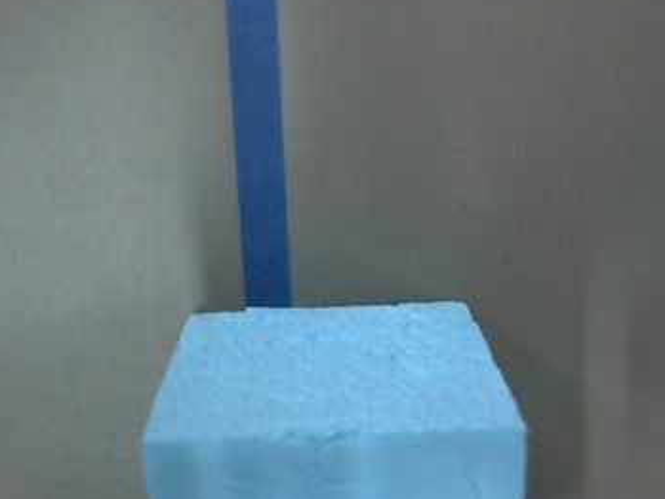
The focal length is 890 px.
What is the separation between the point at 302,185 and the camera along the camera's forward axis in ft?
0.60

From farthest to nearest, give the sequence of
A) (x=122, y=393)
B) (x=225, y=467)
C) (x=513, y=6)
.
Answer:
(x=122, y=393) > (x=513, y=6) > (x=225, y=467)

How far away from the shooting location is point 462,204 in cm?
18.6

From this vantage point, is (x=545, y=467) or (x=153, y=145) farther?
(x=545, y=467)

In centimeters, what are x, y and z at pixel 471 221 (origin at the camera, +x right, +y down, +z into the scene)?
(2.9, -0.6, 18.7)

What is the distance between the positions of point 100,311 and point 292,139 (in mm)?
57

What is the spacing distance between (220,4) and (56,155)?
4.6 centimetres

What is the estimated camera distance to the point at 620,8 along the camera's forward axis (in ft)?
0.57

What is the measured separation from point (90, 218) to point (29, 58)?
35mm

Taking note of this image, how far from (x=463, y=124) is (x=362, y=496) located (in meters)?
0.08

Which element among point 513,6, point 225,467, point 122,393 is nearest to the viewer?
point 225,467

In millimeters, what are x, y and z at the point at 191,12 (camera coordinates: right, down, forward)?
(-28, -47, 174)

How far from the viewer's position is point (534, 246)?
0.19 m

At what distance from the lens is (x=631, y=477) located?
0.20 m

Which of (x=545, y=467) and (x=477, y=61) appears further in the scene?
(x=545, y=467)

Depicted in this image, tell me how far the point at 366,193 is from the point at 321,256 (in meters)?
0.02

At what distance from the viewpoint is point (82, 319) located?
0.19 m

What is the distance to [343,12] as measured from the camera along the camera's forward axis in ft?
0.57

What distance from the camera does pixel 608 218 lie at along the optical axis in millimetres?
187

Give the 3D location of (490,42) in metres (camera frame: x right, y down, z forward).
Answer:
(0.031, -0.040, 0.176)

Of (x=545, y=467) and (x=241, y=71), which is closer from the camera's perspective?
(x=241, y=71)

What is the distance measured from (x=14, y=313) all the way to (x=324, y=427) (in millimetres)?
88

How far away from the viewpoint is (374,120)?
18.1 centimetres
